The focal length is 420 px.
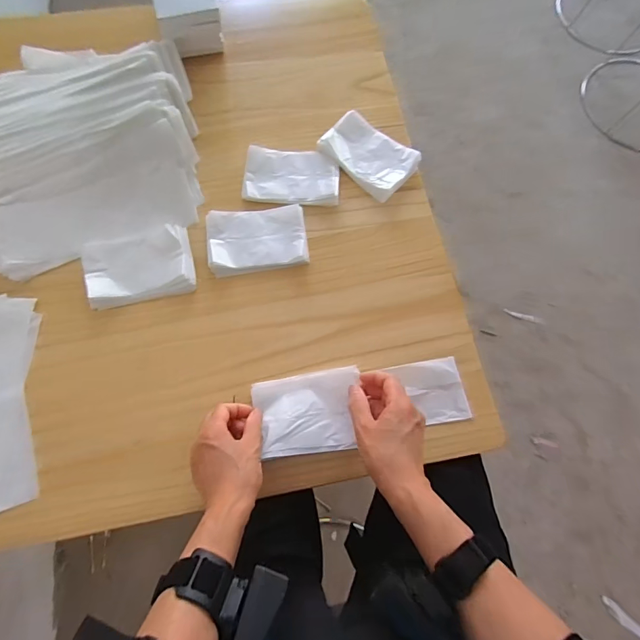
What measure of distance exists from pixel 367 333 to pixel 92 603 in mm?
799

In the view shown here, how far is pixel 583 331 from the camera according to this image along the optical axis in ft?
3.670

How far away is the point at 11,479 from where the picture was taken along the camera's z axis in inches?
18.12

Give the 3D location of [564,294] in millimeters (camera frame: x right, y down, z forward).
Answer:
(632, -70, 1137)

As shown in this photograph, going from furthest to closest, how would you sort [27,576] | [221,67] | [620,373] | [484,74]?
[484,74] > [620,373] > [27,576] > [221,67]

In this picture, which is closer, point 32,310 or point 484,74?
point 32,310

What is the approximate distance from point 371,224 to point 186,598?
0.443 m

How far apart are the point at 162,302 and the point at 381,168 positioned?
0.348 metres

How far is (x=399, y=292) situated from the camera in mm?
539

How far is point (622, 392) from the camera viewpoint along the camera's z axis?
40.22 inches

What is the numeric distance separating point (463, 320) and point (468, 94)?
1063 millimetres

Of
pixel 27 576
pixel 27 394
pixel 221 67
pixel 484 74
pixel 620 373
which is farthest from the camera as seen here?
pixel 484 74

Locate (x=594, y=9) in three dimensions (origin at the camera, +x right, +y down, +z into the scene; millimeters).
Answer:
(811, -922, 1246)

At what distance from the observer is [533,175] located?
3.744 ft

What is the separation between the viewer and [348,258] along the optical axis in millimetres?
547

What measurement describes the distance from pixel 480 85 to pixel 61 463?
4.671ft

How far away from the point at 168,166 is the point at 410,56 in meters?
1.128

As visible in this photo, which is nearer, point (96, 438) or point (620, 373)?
point (96, 438)

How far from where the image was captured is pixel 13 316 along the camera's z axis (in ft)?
1.605

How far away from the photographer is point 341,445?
484mm

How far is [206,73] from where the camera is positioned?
60.7cm

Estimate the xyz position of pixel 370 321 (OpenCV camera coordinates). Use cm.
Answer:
(6.2, 0.0, 53.6)

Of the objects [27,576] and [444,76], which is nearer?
[27,576]
